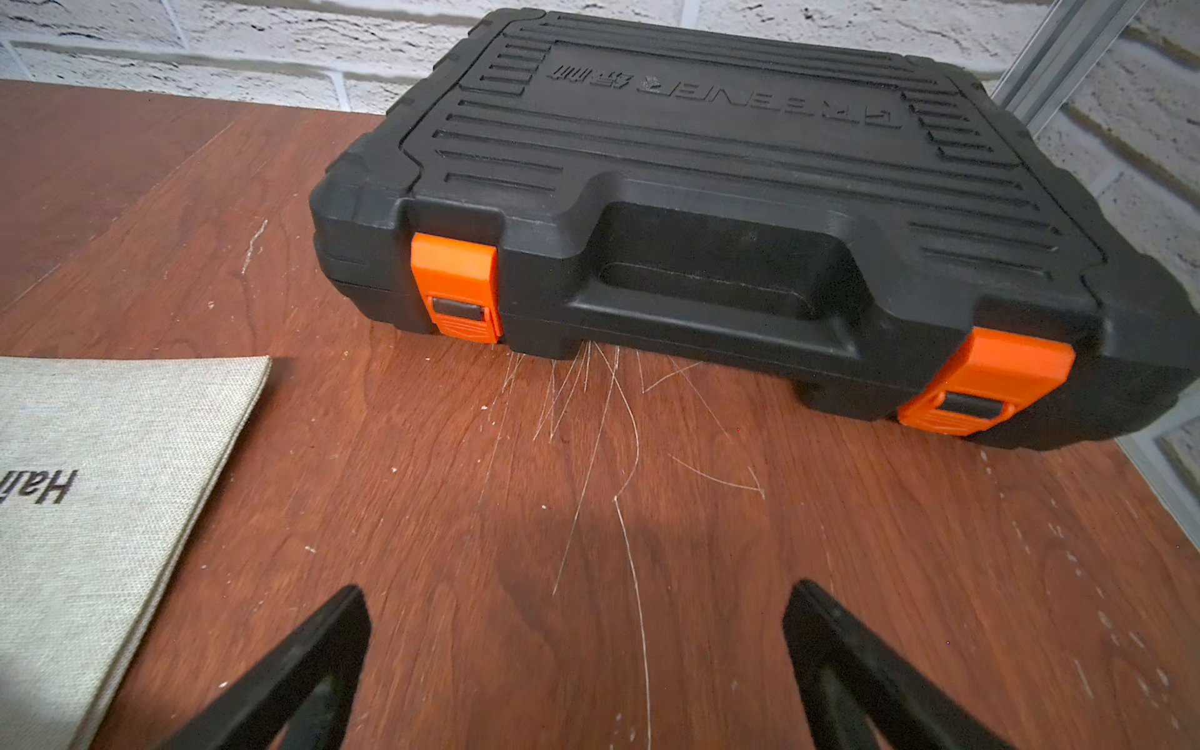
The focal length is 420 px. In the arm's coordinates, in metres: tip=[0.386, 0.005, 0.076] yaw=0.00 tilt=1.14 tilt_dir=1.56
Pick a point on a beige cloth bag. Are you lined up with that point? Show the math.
Beige cloth bag: at (119, 435)
Spot straight below the gripper: (576, 652)
Gap right in the image ≈ -0.198 m
Gap up in the image ≈ 0.070 m
Image right, in the arm's axes = (cos(yaw), sin(yaw)) = (cos(0.00), sin(0.00)) = (1.000, 0.000)
Image up, in the arm's axes = (-sin(yaw), cos(yaw)) = (0.000, 1.000)
Move = gap right * image right + gap up * image up = -0.198 * (1.000, 0.000) + 0.070 * (0.000, 1.000) = (-0.198, 0.070) m
Goal = tip + move = (0.386, 0.005) + (-0.198, 0.070) = (0.188, 0.075) m
Distance to move = sqrt((-0.198)^2 + 0.070^2) = 0.210 m
Lined up (within 0.02 m)? 0.210 >= 0.02, so no
